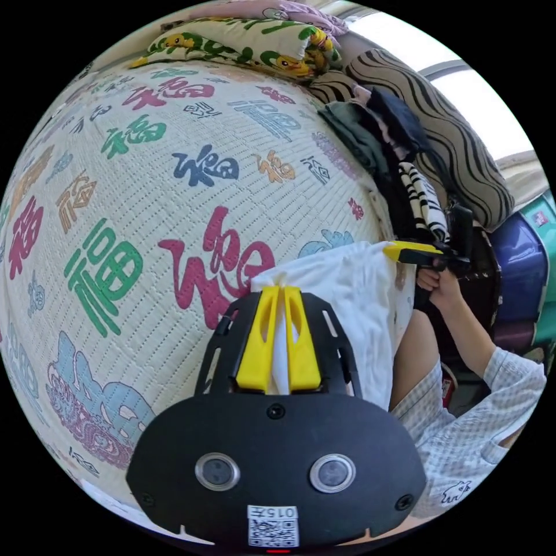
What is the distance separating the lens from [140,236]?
13.7cm

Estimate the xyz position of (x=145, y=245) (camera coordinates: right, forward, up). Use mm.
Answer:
(-151, 139, 42)

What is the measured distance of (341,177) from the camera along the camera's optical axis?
0.34 m

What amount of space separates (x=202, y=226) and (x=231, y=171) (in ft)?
0.34

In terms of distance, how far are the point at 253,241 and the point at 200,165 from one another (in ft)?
0.47

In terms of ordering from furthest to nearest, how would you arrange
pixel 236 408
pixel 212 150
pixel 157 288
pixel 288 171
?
pixel 288 171, pixel 212 150, pixel 157 288, pixel 236 408

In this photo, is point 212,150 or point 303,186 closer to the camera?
point 212,150

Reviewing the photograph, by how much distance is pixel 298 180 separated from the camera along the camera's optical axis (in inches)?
10.26

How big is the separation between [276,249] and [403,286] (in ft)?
1.41

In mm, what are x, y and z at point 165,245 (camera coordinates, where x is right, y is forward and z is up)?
(-129, 150, 42)

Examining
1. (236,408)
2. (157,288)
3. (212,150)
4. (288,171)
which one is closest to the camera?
(236,408)

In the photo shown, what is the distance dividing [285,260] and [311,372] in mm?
172

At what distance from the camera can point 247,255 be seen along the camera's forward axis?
0.643 feet

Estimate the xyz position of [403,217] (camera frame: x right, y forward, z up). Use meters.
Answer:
(0.317, 0.330, 0.171)

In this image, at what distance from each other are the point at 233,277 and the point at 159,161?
204 mm

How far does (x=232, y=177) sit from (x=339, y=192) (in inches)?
9.41

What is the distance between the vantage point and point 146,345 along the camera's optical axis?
0.420 feet

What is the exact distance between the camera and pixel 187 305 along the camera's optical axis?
0.16 m

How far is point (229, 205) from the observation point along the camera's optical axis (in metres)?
0.19

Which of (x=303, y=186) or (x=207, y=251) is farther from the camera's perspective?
(x=303, y=186)

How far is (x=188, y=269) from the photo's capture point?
0.16m

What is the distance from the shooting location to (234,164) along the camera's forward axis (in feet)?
0.67
